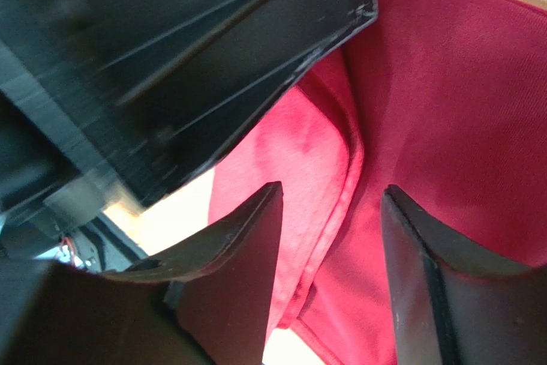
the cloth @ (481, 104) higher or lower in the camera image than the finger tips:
higher
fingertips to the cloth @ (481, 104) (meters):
0.063
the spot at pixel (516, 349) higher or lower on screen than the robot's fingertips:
lower
